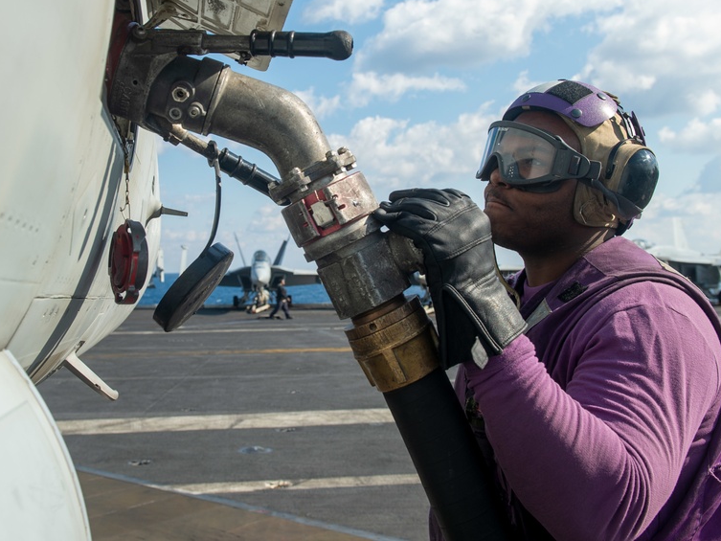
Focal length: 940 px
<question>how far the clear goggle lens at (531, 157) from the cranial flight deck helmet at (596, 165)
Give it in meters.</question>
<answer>0.09 m</answer>
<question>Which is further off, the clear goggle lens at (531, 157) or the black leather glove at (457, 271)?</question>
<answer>The clear goggle lens</answer>
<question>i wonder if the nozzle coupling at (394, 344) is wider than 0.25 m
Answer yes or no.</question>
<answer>No</answer>
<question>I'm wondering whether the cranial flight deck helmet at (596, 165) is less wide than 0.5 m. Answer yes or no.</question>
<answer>Yes</answer>
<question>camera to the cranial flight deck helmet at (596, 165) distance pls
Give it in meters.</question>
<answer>1.33 m</answer>
